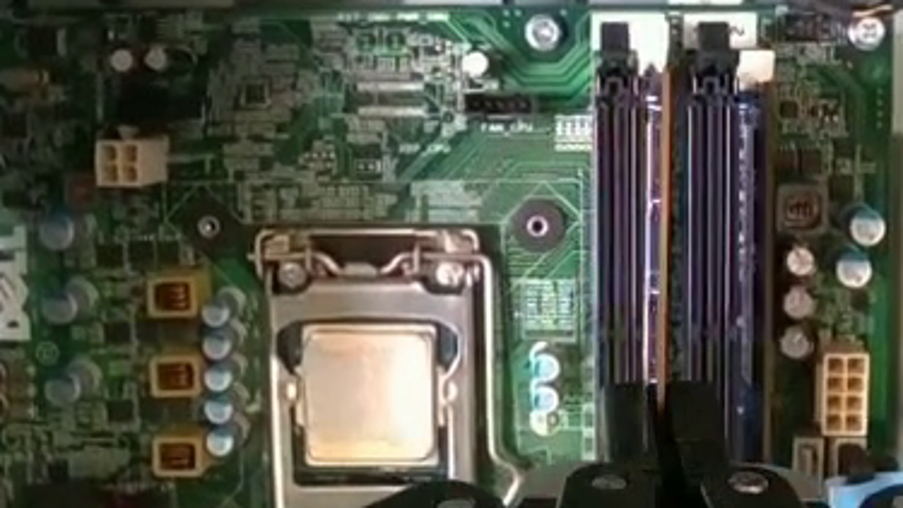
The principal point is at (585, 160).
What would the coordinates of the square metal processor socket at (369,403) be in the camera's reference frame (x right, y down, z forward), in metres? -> (-0.049, 0.055, 0.214)
